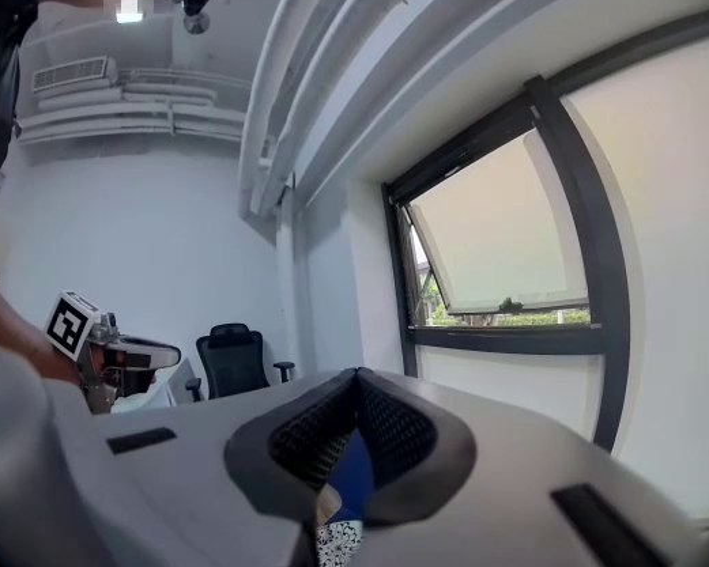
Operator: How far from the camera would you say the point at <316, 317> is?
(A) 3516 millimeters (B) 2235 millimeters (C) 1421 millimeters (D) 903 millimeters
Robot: (C)
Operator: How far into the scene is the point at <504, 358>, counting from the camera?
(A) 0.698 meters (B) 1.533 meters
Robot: (A)
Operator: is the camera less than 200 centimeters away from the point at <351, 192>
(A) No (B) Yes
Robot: (B)
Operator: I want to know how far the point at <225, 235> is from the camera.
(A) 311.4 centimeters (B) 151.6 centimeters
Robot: (B)
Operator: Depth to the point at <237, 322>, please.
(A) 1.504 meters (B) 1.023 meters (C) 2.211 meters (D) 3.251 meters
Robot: (A)
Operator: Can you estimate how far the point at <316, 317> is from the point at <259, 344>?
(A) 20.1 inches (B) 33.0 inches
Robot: (A)
